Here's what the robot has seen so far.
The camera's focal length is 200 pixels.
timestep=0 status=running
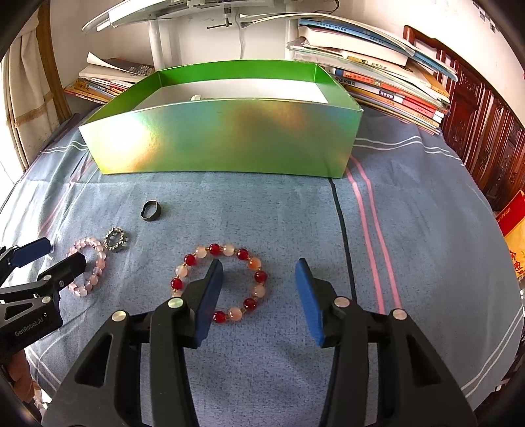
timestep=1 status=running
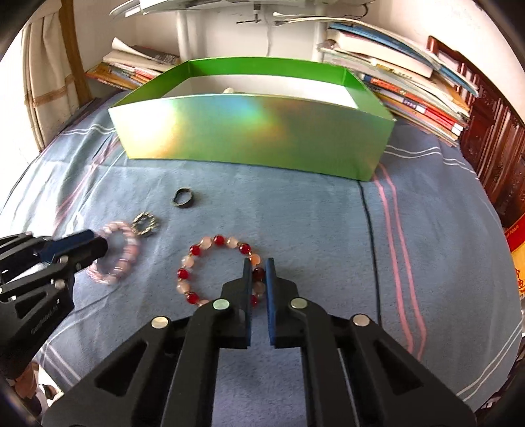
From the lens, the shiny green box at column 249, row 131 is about 0.16m away.
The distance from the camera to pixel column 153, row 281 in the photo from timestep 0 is 0.12m.
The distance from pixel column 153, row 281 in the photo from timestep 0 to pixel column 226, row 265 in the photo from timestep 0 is 0.05m.
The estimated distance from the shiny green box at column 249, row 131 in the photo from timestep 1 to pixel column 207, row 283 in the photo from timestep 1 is 0.12m.
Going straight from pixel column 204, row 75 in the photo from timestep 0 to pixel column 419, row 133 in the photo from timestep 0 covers 0.36m.
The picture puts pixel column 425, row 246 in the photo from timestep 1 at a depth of 0.14m.
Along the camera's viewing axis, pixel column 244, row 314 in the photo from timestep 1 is 0.07m out.
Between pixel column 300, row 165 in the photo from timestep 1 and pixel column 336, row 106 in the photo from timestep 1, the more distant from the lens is pixel column 300, row 165 in the photo from timestep 1.
